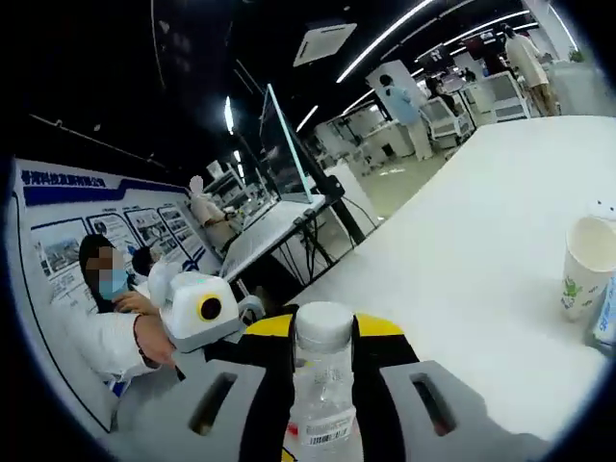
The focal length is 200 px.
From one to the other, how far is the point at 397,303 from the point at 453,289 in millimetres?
81

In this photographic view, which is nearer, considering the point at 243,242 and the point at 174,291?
the point at 174,291

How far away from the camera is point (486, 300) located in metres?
0.161

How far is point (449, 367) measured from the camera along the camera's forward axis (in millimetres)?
131

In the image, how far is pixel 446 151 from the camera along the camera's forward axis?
2648mm

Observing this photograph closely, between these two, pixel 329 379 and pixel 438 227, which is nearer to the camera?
pixel 329 379

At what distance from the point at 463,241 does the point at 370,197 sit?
280.9cm

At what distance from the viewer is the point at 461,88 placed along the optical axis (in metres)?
1.937

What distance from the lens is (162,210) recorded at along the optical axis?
2.843m

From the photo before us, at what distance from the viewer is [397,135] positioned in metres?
3.597

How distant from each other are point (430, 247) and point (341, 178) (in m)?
1.632

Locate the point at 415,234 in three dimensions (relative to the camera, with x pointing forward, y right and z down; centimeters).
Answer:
(36.2, 18.5, 2.0)

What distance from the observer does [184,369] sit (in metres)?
0.107

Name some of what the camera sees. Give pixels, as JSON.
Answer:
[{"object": "paper cup", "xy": [582, 274]}]

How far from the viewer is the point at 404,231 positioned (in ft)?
1.290

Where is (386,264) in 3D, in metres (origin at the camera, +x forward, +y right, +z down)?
(0.342, 0.118, 0.072)

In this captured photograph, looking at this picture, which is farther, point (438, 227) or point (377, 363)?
point (438, 227)

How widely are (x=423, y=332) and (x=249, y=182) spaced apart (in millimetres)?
4935
